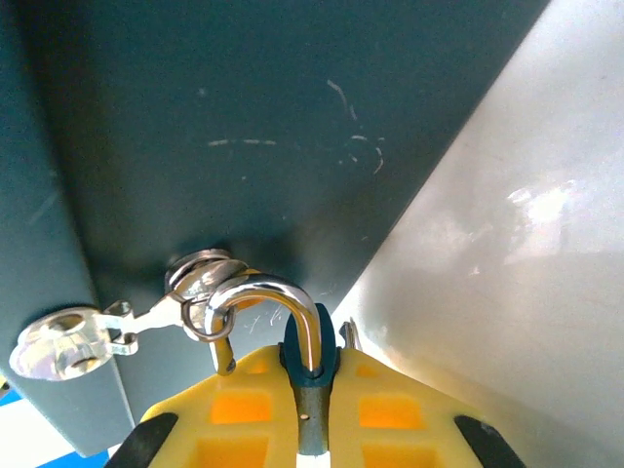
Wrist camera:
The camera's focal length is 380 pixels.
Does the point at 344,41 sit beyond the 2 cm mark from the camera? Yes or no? Yes
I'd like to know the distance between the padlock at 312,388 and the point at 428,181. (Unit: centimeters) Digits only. 4.8
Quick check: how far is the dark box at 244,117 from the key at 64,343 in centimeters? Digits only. 5.3
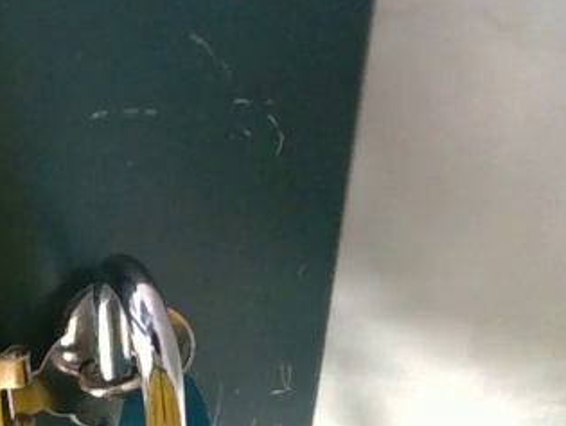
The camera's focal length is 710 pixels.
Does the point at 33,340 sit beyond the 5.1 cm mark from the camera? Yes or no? Yes
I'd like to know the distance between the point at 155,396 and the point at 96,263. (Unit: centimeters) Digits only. 2.2
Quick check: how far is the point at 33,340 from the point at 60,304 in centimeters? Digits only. 0.6
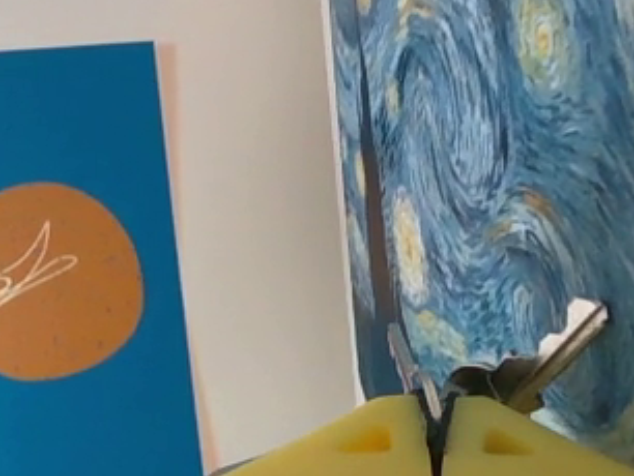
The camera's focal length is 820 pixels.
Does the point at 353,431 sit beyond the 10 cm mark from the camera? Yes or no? No
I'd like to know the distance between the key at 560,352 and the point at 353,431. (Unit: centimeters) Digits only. 2.5
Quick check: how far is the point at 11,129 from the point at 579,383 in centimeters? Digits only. 65.2
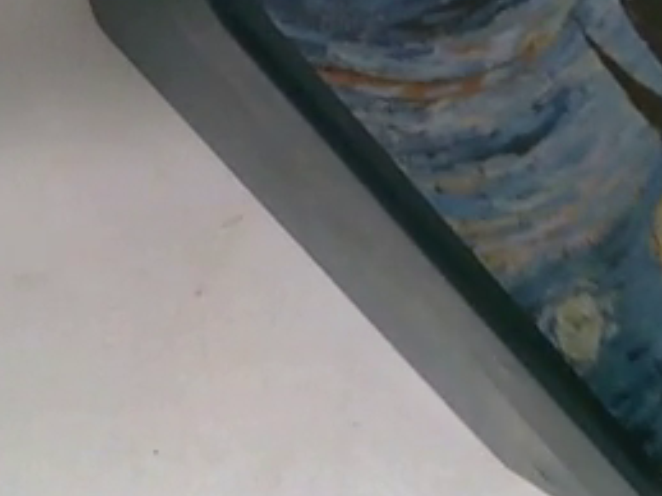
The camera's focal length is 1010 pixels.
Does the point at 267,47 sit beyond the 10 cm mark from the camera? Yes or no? No
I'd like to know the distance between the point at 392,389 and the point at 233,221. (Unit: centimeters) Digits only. 4.1
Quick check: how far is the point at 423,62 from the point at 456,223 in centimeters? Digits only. 1.5
